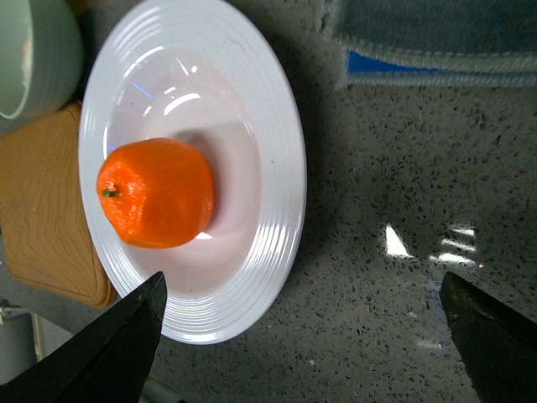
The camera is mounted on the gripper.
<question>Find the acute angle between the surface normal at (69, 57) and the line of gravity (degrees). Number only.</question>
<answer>68</answer>
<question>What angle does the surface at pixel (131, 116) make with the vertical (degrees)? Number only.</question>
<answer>47</answer>
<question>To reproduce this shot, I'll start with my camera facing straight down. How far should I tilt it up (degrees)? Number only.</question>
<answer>37</answer>
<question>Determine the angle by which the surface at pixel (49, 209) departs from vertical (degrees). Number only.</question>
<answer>89</answer>
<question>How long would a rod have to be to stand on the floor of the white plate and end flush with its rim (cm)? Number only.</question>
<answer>3.0</answer>
